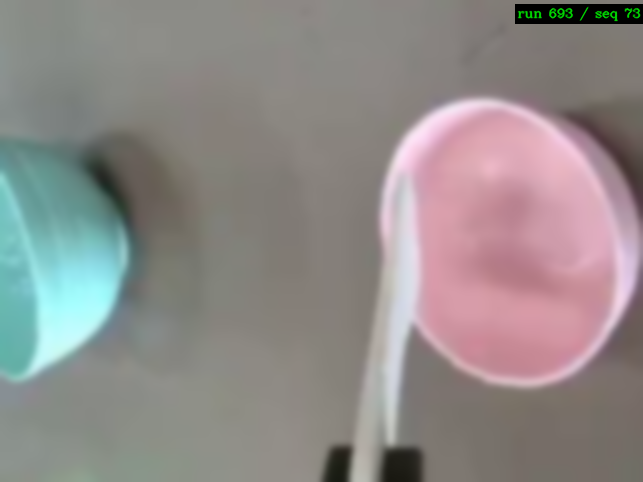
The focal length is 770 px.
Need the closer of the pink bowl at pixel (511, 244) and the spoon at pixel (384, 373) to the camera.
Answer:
The spoon
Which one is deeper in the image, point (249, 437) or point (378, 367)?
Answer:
Point (249, 437)
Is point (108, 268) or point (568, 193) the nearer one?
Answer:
Point (568, 193)
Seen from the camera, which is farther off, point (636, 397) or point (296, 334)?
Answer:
Point (296, 334)
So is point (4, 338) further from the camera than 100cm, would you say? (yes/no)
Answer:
No
